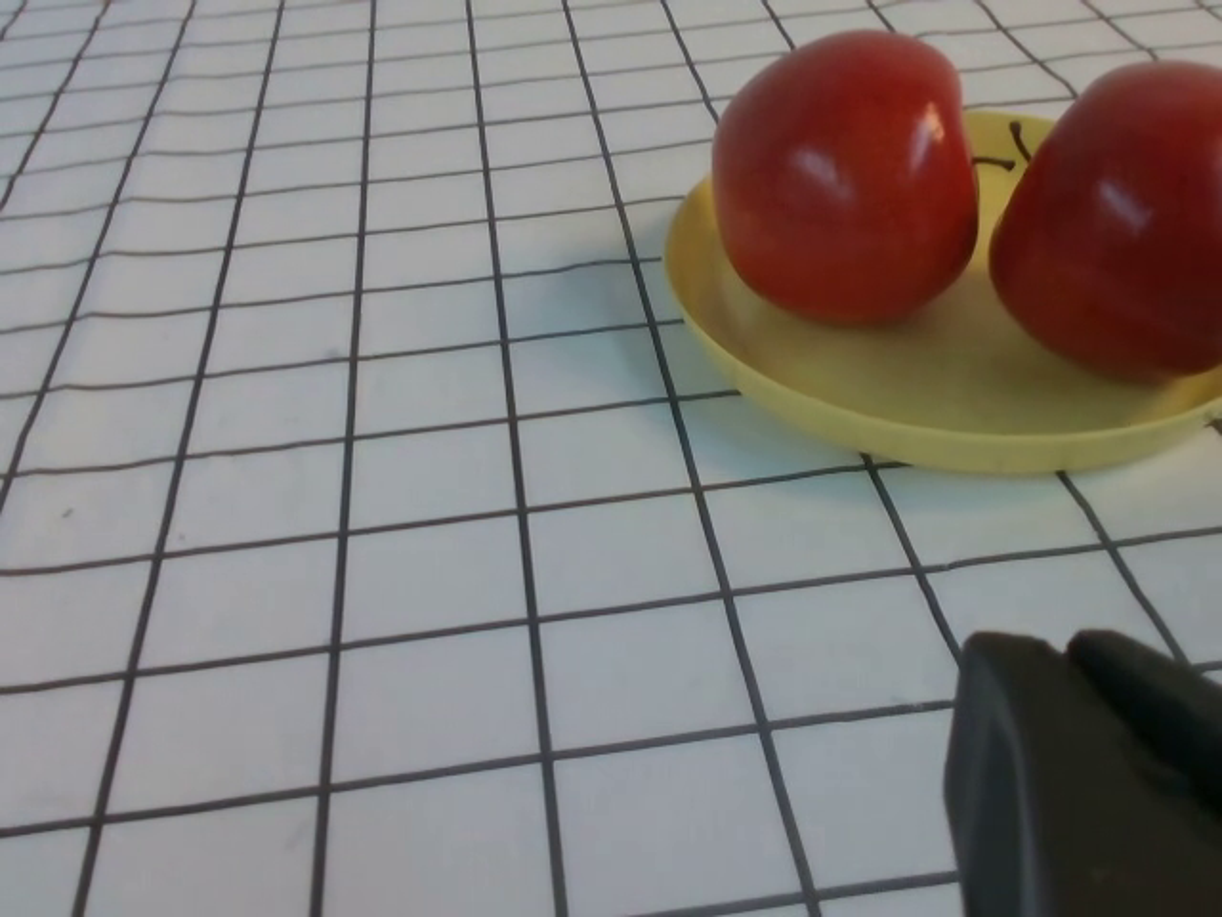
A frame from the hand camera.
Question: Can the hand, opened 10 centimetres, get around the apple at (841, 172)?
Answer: Yes

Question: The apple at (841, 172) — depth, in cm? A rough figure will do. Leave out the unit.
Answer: 31

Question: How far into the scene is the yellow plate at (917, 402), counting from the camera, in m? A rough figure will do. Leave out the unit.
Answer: 0.33

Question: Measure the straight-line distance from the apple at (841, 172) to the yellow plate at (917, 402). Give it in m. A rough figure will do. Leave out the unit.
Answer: 0.07

